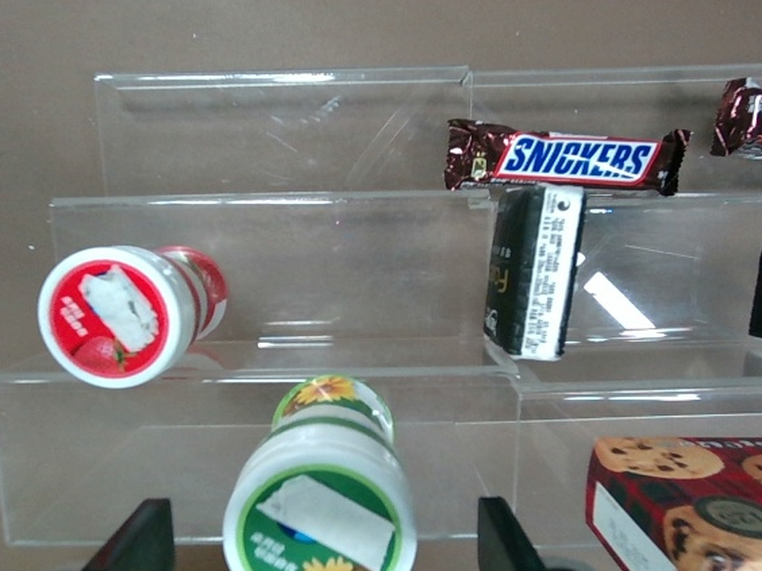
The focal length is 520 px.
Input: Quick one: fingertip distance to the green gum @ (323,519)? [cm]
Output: 1.4 cm
